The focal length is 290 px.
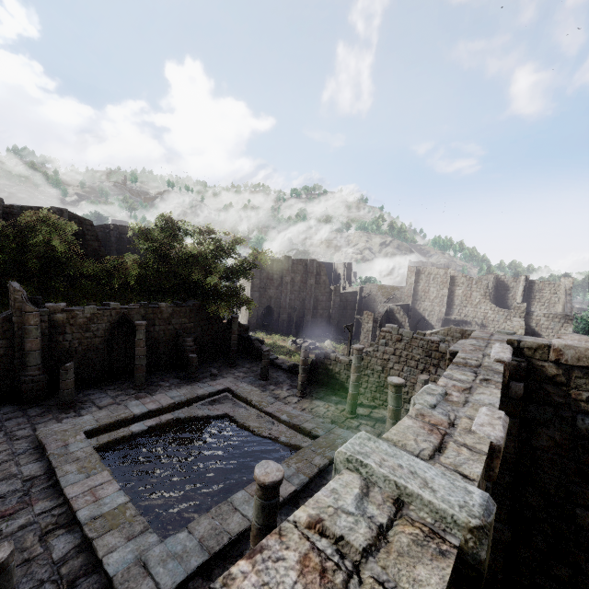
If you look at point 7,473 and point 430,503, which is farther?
point 7,473

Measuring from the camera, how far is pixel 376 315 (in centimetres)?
3803

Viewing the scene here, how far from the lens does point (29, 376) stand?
14.9 m

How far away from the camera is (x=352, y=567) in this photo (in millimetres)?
1125

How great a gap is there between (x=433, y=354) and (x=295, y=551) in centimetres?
1671

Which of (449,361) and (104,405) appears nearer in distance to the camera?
(449,361)

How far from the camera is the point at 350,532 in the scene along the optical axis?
1279 mm

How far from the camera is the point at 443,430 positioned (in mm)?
2350

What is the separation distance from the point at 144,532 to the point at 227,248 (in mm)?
21325

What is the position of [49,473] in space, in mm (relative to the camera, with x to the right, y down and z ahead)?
(-8621, 6292, 10352)

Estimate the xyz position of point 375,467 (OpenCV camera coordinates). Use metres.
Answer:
(0.45, 0.97, 1.65)

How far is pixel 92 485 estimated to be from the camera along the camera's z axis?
9516 millimetres

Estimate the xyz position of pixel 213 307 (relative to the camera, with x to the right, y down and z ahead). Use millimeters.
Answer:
(-6383, 1046, 23078)

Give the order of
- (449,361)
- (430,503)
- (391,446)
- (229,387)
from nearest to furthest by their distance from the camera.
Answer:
(430,503)
(391,446)
(449,361)
(229,387)

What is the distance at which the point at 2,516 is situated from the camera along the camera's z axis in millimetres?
8500

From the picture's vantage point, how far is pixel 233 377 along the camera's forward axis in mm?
20578

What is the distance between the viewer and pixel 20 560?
7414 millimetres

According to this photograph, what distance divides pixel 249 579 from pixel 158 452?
13.8 m

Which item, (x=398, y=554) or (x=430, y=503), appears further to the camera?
(x=430, y=503)

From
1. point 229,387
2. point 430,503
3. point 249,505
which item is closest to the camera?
point 430,503

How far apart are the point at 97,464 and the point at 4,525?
255 cm

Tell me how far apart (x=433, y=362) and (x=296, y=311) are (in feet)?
107

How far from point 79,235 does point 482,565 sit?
34.0 metres
